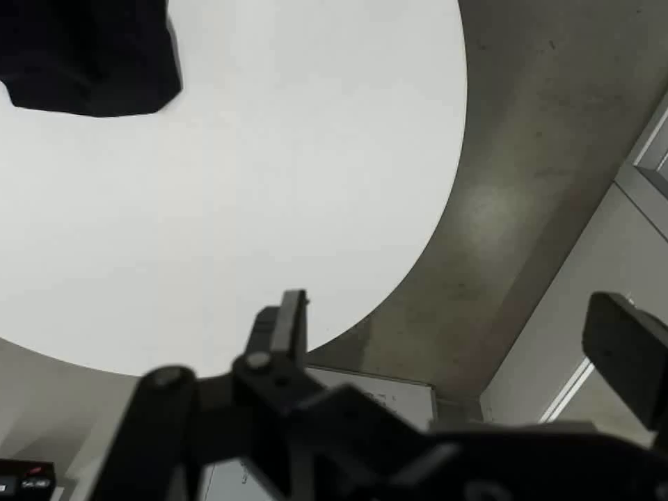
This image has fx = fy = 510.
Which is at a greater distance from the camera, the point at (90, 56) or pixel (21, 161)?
pixel (21, 161)
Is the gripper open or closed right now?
Open.
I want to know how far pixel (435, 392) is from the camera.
roughly 193.3 centimetres
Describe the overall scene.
A white round table with a dark, fabric-like item near its edge of the view, seen from a wrist or gripper camera. Black gripper parts fill the bottom and right of the frame. Behind the table are a grey concrete-looking floor and pale panels or walls.
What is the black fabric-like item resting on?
It's resting on the white round tabletop.
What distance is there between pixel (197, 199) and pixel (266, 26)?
roughly 23.9 centimetres
